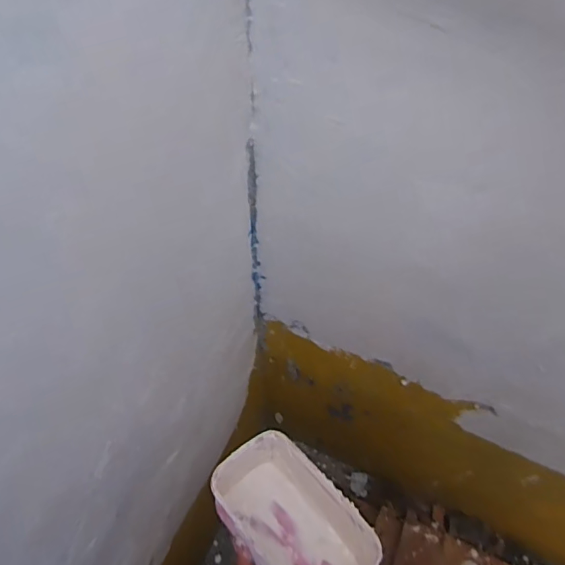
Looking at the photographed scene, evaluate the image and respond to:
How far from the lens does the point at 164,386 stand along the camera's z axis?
639 millimetres

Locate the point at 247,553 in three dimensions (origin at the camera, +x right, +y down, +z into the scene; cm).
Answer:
(-3.9, 29.9, 54.6)

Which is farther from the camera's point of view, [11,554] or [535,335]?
[535,335]

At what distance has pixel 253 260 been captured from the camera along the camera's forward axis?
2.705 ft

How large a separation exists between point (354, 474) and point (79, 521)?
1129 millimetres

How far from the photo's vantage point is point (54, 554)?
0.505m

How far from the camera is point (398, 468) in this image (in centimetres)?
137.1

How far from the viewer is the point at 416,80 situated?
0.477m

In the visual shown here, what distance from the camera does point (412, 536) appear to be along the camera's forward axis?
141.0 cm

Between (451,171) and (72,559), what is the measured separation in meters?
0.609

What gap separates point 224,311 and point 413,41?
1.541 feet

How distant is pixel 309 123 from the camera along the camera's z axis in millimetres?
561

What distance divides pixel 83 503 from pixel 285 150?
46.1 centimetres

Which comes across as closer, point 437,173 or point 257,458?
point 437,173

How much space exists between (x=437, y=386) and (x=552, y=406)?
0.181 meters

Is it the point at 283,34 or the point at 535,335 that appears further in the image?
the point at 535,335

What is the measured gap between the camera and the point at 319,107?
540mm

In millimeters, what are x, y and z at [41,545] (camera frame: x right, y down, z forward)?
(-230, 251, 465)

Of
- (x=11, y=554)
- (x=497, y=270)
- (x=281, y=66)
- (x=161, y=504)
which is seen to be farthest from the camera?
(x=161, y=504)

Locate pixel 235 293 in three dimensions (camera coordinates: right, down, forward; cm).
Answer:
(-7.6, 1.7, 80.5)

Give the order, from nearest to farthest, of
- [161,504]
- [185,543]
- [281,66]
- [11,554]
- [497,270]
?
[11,554]
[281,66]
[497,270]
[161,504]
[185,543]

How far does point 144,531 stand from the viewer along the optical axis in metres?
0.781

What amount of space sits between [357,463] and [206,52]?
4.407ft
